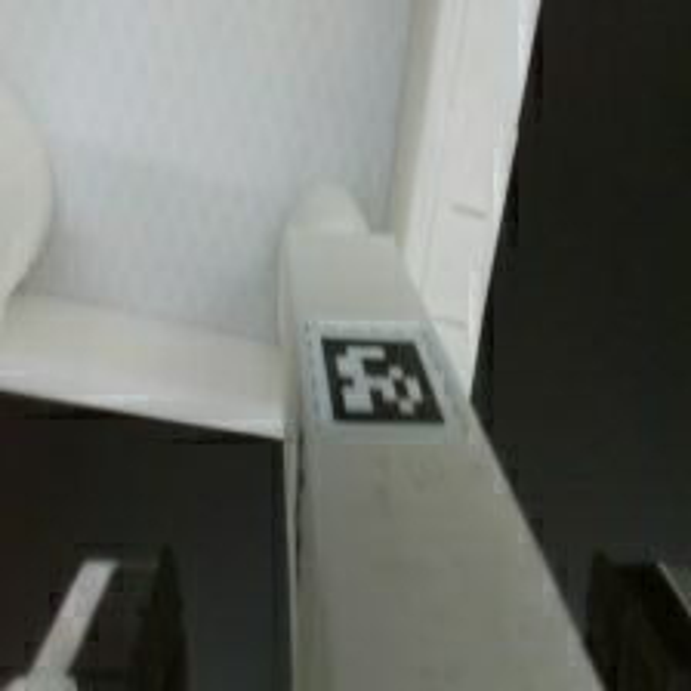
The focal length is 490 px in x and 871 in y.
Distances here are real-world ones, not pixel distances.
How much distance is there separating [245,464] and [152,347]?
0.152 feet

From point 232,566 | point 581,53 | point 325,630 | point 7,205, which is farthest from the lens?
point 232,566

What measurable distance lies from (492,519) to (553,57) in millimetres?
128

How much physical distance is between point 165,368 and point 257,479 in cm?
5.1

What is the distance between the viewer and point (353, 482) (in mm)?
73

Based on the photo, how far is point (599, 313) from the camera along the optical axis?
0.639 feet

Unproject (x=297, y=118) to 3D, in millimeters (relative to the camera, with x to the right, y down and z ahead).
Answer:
(-17, -40, 157)

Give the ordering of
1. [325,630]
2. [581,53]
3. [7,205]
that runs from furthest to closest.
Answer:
[581,53], [7,205], [325,630]

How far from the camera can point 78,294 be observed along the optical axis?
0.525ft

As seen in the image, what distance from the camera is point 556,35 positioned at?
0.166 meters

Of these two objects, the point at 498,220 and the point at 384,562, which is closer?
the point at 384,562

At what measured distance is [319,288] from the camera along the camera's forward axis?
4.48 inches

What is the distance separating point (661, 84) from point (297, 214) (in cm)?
13.4

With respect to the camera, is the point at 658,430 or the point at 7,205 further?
the point at 658,430

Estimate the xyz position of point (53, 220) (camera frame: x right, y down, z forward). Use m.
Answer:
(-0.093, -0.021, 0.153)

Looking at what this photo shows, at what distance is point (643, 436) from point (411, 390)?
0.554 feet

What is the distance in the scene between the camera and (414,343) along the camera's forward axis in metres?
0.103

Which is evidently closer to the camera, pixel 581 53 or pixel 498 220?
pixel 498 220

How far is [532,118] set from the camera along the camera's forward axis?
172mm

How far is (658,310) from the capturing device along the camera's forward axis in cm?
19.9

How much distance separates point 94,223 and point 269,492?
0.082 metres

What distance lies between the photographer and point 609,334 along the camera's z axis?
0.198m

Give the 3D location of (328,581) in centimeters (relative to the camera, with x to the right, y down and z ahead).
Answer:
(-0.3, 1.7, 6.1)
